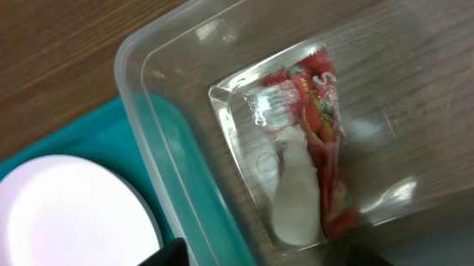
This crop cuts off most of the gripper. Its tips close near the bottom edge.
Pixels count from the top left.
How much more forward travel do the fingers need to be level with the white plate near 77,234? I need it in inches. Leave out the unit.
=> 5.1
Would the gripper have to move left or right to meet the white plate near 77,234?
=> left
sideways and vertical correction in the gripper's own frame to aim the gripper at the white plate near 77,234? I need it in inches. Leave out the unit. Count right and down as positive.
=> (-7.0, 4.2)
